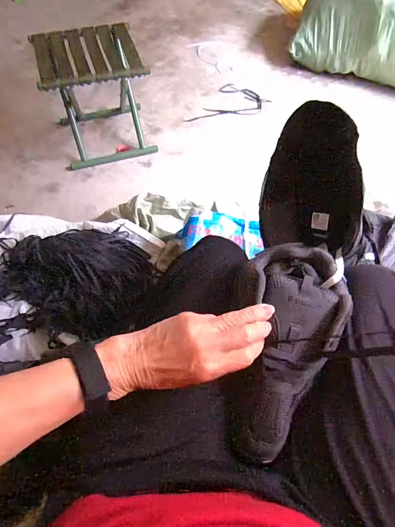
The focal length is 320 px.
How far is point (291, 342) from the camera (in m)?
0.346
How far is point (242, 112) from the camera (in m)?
1.276
